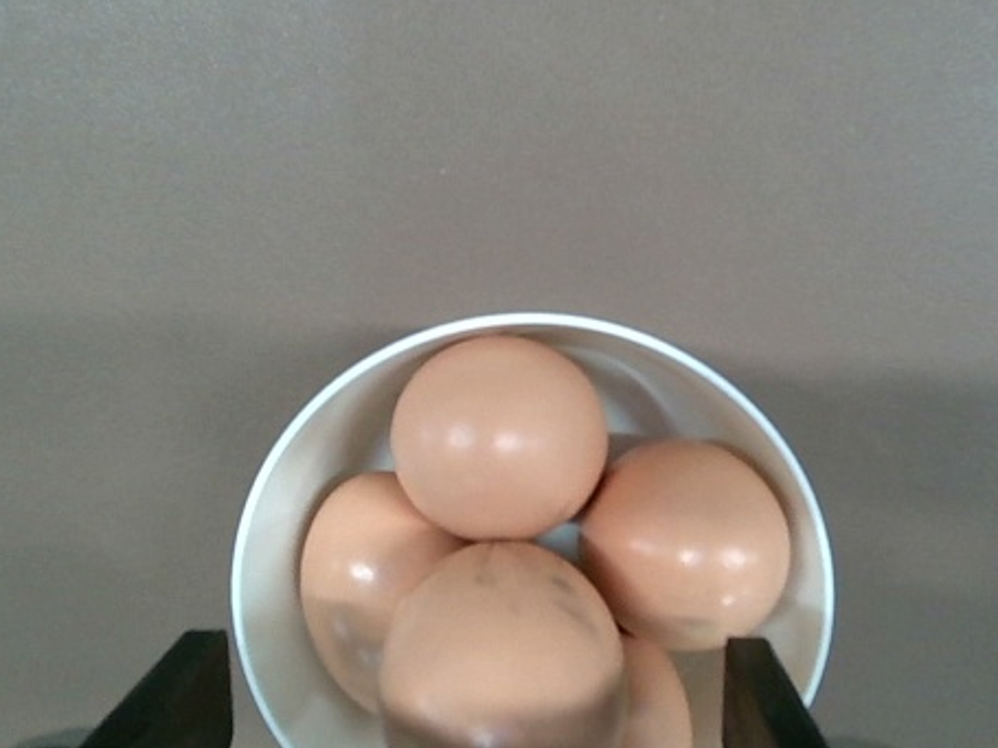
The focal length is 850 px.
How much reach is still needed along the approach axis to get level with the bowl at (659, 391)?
4 centimetres
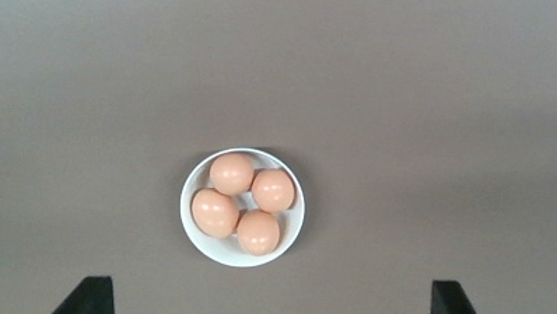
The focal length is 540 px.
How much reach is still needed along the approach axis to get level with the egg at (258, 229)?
34 centimetres
